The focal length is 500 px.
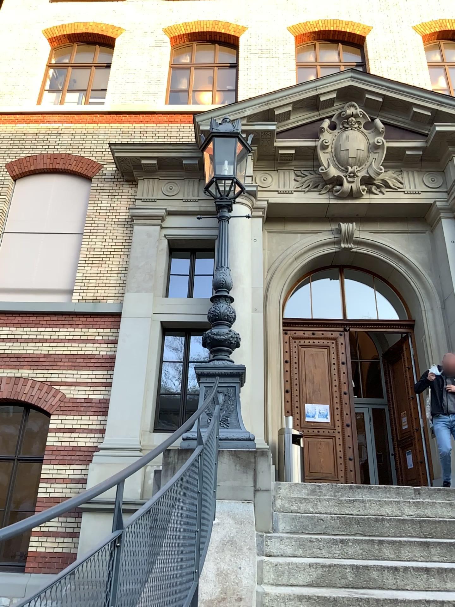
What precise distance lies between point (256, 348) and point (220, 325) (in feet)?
1.39

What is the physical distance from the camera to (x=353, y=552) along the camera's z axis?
132 inches

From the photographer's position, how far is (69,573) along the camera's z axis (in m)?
1.53

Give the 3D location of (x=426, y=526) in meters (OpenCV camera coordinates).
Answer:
(1.50, 1.72, 3.79)

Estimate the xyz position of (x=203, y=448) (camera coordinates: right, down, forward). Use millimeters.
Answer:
(-127, 843, 2818)

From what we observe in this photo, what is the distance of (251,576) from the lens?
301 cm

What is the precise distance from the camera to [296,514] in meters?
3.92

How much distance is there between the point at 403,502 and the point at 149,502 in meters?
2.93

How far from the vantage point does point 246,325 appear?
4945 mm

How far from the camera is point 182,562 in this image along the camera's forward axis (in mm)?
2352

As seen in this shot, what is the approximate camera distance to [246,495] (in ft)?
12.8

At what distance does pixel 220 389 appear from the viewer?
4438mm

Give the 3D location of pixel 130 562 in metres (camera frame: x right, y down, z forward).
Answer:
(-0.34, 0.95, 1.80)

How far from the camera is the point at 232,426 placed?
439 centimetres
